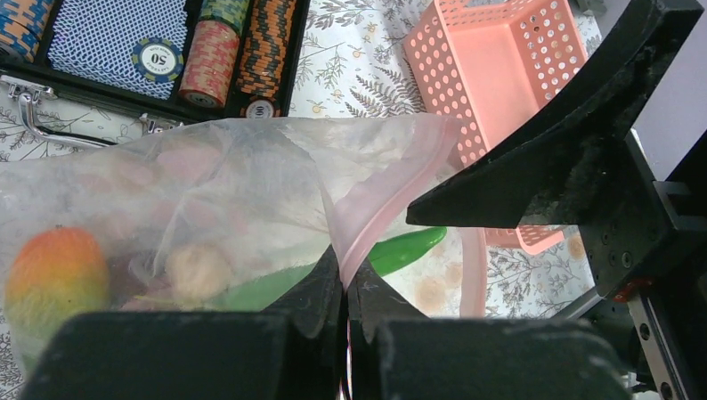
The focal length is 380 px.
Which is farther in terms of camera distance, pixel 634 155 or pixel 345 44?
pixel 345 44

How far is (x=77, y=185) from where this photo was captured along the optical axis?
31.5 cm

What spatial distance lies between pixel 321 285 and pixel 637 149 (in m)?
0.126

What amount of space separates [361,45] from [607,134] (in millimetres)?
357

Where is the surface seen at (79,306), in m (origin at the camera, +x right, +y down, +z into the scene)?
(-0.198, 0.077, 0.271)

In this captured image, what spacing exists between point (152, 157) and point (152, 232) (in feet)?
0.211

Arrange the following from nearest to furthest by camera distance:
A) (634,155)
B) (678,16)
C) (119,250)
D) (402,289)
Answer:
(678,16)
(634,155)
(119,250)
(402,289)

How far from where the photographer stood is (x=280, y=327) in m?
0.036

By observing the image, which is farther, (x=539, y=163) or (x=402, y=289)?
(x=402, y=289)

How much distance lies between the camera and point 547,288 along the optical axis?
1.681ft

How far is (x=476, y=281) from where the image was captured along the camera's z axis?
0.231m

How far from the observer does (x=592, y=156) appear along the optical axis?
0.475 ft

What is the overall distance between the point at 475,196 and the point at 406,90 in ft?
1.065

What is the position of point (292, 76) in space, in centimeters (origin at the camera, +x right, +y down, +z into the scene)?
(-5.9, -12.0, 37.2)

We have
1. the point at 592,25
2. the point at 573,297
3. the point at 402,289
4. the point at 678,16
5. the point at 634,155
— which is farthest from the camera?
the point at 592,25

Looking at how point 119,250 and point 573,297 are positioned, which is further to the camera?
point 573,297

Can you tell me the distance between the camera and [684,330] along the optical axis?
0.128 meters

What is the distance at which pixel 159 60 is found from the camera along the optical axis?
32.9 cm

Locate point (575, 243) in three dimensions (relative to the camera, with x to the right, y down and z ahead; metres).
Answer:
(0.318, 0.062, 0.545)

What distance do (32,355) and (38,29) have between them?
0.247m

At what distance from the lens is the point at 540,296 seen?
0.505 meters

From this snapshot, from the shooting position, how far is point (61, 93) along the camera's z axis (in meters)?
0.294

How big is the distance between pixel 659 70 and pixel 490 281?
391 mm
